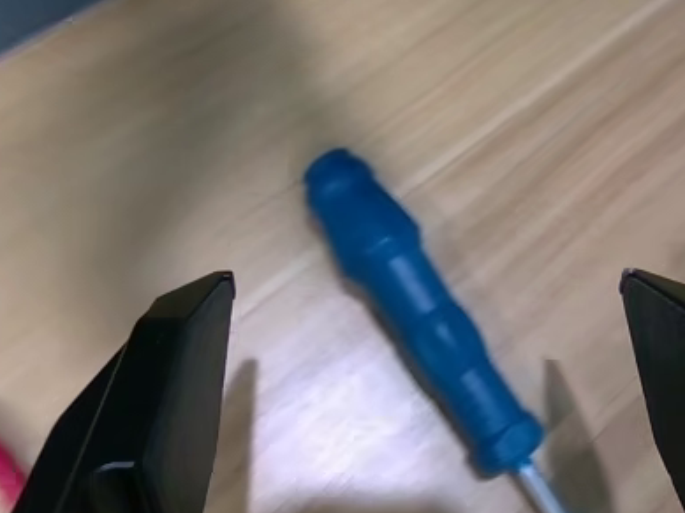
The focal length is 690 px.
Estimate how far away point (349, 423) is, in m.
0.18
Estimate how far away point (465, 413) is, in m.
0.17
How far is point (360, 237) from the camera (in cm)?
17.3
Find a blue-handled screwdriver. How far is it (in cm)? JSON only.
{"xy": [372, 235], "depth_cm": 17.3}
